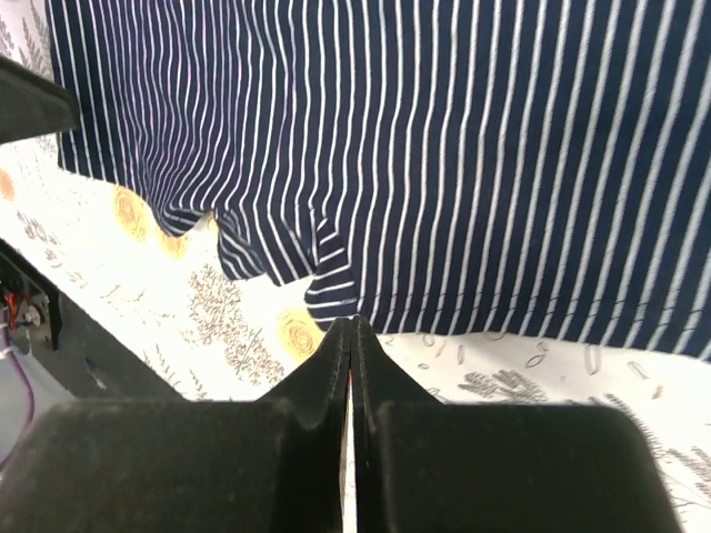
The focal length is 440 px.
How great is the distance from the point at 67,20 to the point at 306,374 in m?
0.267

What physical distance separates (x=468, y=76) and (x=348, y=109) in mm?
48

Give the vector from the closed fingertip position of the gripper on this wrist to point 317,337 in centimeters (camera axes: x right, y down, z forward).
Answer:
(-1.8, 1.3, 6.8)

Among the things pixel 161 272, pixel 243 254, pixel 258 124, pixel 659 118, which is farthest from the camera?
pixel 161 272

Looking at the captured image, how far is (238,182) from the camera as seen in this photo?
8.10 inches

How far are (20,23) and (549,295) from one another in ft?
1.153

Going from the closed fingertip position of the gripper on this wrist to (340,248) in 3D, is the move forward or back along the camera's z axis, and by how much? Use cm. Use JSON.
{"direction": "forward", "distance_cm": 3.3}

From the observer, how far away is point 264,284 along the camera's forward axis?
0.743 ft

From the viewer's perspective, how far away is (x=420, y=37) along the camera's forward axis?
0.483 ft

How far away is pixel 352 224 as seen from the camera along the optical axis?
178 mm

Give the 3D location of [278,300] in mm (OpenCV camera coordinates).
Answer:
(-40, 15, 225)

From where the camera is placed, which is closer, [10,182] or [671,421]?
[671,421]

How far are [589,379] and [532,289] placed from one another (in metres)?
0.038

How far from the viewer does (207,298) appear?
256 millimetres

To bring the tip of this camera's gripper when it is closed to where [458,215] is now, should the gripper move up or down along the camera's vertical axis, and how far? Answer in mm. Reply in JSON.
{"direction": "up", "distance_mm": 39}

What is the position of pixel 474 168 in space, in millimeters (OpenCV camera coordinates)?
(41, -36, 151)

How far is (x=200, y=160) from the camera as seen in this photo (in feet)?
0.717

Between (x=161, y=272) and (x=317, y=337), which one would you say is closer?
(x=317, y=337)

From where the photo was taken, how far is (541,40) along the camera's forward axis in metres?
0.129

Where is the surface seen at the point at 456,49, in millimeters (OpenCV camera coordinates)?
(33, -73, 142)

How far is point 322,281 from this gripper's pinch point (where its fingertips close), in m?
0.043

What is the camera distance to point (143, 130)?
241 mm

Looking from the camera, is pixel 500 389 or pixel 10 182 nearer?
pixel 500 389

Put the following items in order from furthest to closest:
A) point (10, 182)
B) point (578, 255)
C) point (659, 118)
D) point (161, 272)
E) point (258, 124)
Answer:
1. point (10, 182)
2. point (161, 272)
3. point (258, 124)
4. point (578, 255)
5. point (659, 118)

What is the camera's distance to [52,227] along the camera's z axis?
33.7cm

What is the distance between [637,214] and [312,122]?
4.78 inches

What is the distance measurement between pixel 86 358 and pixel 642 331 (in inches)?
16.15
